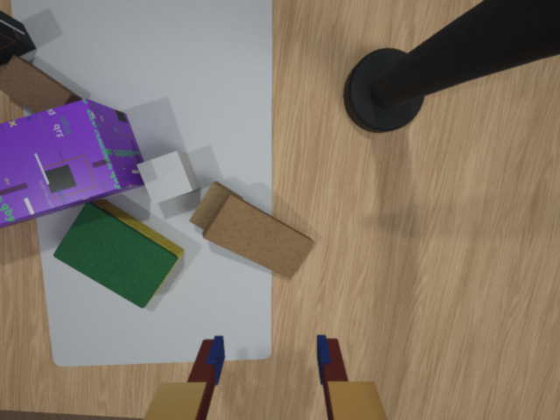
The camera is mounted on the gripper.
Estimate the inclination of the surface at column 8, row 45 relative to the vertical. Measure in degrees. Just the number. 0
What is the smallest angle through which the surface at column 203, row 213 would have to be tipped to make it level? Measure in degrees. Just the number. 0
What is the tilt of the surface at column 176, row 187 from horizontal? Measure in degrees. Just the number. 0
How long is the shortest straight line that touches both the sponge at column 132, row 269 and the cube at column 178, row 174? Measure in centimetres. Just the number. 4
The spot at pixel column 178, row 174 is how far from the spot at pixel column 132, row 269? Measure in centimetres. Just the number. 12
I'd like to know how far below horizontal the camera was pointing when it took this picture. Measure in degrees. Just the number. 81
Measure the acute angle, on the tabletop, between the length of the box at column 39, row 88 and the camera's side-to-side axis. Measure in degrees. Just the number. 36
